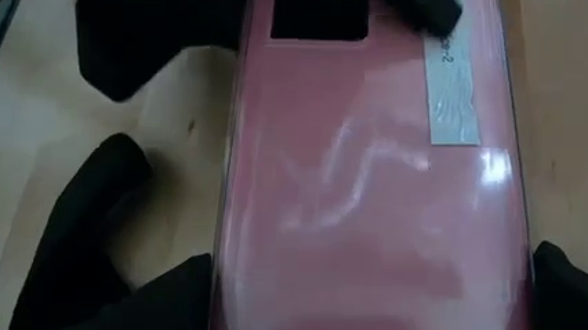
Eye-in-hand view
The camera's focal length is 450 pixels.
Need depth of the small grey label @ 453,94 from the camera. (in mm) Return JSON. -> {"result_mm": 115}
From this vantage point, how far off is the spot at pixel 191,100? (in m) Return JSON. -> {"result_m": 0.211}
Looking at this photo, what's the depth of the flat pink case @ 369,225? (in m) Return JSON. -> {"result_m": 0.102}
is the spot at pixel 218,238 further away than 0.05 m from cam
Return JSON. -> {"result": true}
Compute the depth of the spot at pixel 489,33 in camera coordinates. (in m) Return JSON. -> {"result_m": 0.123}
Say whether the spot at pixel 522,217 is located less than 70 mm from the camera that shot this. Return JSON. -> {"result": false}
